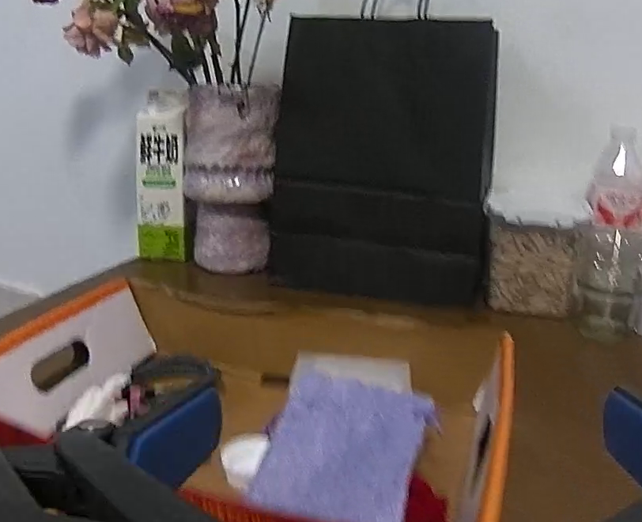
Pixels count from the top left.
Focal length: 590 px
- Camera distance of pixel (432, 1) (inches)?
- 27.4 in.
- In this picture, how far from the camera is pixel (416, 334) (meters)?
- 0.433 m.
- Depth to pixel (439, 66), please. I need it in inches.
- 24.0 in.
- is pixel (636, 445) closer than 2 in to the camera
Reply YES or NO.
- NO.
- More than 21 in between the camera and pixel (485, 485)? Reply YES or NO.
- NO.
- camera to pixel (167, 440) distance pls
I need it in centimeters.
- 10.9 cm.
